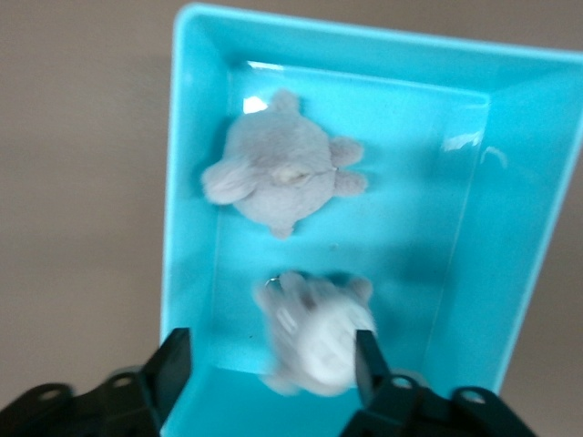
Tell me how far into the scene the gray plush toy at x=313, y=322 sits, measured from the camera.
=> Approx. 26.0 centimetres
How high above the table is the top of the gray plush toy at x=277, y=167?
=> Approx. 6.4 centimetres
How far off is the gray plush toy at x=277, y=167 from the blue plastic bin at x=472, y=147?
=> Approx. 17.2 centimetres
